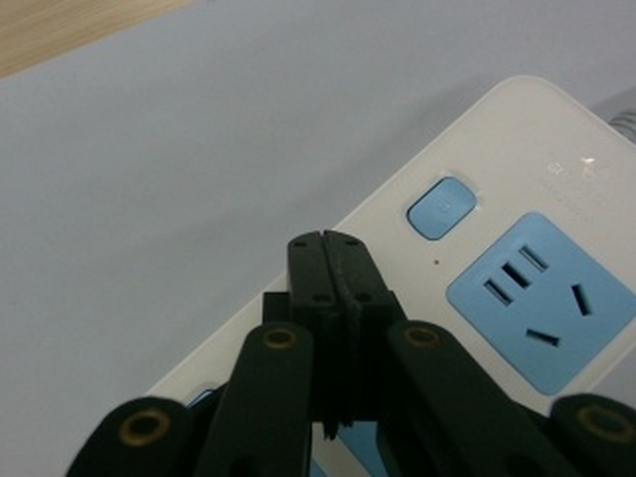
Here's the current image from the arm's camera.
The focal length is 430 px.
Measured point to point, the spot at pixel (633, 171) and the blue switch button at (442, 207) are two inches apart.
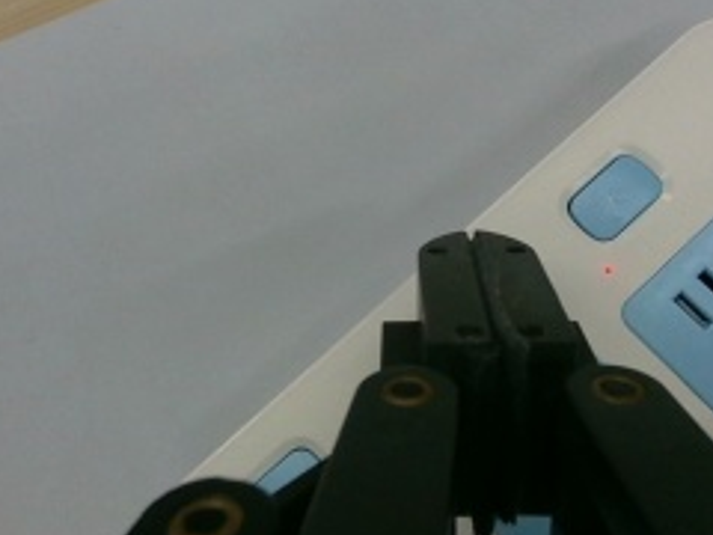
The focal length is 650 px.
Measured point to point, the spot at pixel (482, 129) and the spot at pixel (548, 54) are one inch apart.
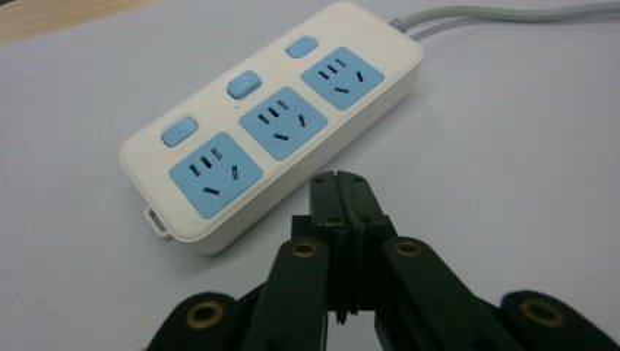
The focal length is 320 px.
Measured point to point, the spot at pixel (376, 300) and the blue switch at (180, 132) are five inches apart.
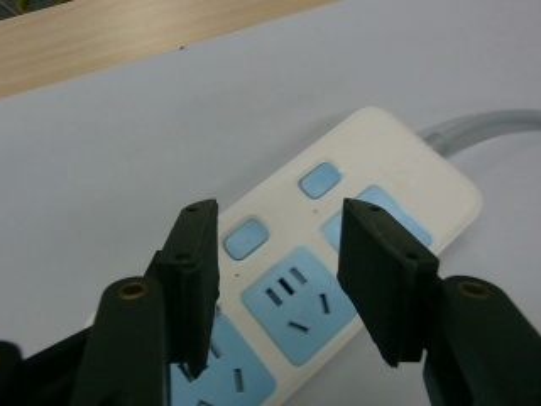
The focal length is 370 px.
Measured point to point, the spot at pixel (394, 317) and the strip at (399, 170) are four inches apart.
